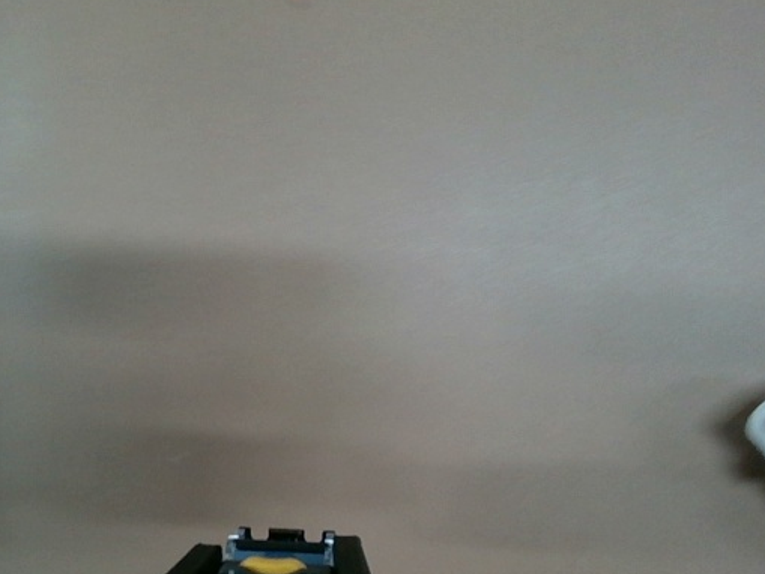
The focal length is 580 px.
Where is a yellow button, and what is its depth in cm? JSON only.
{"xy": [274, 568], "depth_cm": 13.1}
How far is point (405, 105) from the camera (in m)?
0.235
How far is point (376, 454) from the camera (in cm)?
26.2
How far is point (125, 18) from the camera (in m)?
0.229
